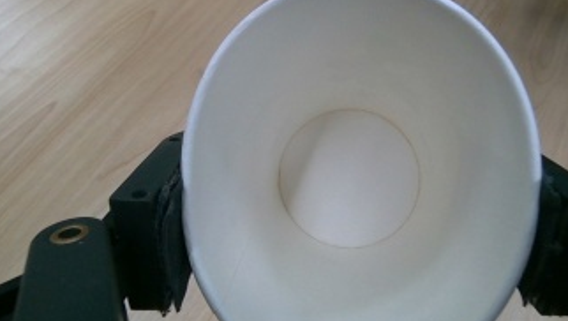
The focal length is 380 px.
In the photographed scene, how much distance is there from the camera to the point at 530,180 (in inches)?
2.99

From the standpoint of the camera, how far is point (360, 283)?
0.10m

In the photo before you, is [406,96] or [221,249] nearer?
[221,249]

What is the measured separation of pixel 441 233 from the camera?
95 millimetres

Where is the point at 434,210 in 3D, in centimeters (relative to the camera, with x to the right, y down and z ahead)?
(4.1, 1.4, 10.3)

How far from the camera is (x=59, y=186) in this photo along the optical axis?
22.1 centimetres

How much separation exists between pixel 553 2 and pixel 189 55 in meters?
0.35

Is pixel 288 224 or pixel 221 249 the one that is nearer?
pixel 221 249

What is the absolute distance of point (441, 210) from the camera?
99mm

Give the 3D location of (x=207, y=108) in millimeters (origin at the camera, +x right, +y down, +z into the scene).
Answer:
(-16, -11, 83)

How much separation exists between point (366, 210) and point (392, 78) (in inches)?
1.75

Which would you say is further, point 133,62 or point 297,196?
point 133,62

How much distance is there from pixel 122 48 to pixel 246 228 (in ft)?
0.73

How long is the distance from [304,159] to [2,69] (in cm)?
23.1

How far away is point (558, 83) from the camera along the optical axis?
306 millimetres

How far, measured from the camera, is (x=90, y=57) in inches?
10.32

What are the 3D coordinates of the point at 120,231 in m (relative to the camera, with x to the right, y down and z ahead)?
(-0.030, 0.013, 0.072)

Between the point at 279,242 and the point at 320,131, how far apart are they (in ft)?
0.14

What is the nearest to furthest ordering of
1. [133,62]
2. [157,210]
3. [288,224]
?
[157,210] → [288,224] → [133,62]

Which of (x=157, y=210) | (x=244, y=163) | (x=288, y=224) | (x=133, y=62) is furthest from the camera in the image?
(x=133, y=62)

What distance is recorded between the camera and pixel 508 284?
73mm

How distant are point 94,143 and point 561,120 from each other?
337mm

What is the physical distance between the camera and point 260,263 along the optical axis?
0.308 feet
